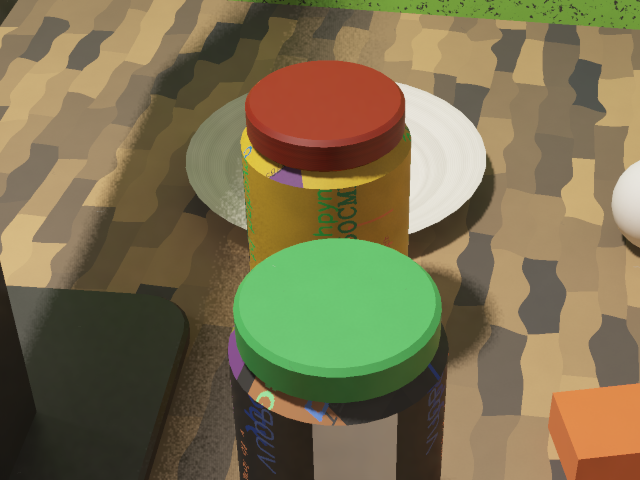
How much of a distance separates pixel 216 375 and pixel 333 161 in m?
0.13

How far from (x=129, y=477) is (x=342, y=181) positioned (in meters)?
0.15

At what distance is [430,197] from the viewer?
2.068 ft

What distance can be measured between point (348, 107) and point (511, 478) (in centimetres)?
16.7

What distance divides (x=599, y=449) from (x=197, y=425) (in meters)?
0.17

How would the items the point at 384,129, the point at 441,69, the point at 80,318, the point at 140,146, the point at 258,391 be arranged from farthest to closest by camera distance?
the point at 441,69 → the point at 140,146 → the point at 80,318 → the point at 384,129 → the point at 258,391

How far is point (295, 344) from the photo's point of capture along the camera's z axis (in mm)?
370

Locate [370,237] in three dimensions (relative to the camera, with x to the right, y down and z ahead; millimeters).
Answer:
(21, -1, 492)

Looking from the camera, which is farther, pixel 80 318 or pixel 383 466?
pixel 80 318

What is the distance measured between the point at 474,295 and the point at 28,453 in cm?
22.4

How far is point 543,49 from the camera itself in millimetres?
772

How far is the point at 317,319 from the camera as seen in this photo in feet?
1.24

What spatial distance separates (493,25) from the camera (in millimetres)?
799

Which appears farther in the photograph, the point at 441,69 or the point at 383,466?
the point at 441,69

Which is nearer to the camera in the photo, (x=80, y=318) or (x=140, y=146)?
(x=80, y=318)

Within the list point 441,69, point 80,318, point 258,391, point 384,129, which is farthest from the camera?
point 441,69

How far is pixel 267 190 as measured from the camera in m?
0.48

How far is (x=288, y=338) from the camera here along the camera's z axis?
1.220 feet

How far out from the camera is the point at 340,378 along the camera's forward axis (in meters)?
0.36

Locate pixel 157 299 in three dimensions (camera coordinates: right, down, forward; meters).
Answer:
(-0.078, 0.028, 0.572)

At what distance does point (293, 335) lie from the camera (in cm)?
37.3

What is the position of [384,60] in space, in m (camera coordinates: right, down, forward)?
(0.041, -0.115, 0.766)

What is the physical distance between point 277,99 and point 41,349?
16.5cm
